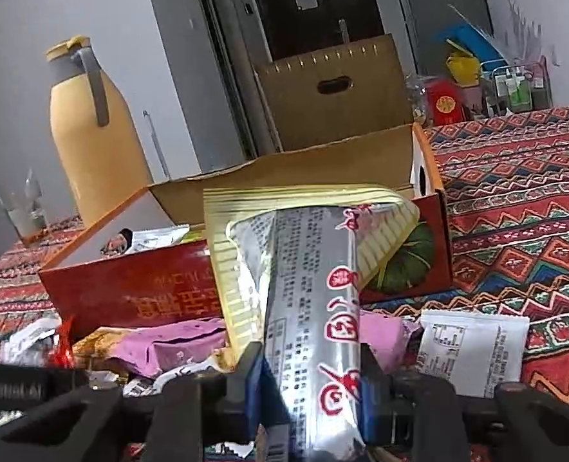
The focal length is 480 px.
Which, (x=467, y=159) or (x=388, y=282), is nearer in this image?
(x=388, y=282)

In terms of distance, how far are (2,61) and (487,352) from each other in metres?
3.776

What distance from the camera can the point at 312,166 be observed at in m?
0.521

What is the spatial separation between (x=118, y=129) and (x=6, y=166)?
329.3 cm

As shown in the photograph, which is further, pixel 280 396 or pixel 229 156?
pixel 229 156

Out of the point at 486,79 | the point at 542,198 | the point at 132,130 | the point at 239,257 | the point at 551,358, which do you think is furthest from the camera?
the point at 486,79

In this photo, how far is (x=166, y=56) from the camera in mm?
2787

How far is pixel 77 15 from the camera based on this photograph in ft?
9.008

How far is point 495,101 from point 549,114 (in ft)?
4.679

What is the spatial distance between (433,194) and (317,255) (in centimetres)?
16.4

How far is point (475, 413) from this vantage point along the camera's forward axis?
0.084m

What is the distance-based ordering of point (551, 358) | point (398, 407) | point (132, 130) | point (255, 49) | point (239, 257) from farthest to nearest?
point (255, 49) > point (132, 130) > point (551, 358) > point (239, 257) > point (398, 407)

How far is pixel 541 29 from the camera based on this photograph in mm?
1694

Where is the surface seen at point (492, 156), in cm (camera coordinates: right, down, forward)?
(25.3, -9.2, 54.4)

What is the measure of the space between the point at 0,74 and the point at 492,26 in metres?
3.483

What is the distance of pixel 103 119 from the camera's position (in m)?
0.685

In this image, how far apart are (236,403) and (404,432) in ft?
0.116

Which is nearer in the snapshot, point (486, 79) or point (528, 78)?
point (528, 78)

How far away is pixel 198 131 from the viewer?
10.149 ft

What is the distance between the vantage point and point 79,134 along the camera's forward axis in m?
0.692

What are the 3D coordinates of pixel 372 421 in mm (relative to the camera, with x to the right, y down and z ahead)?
(18, 40, 95)

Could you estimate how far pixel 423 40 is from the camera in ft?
9.258

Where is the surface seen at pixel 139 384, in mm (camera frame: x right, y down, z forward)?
(-92, 96, 282)
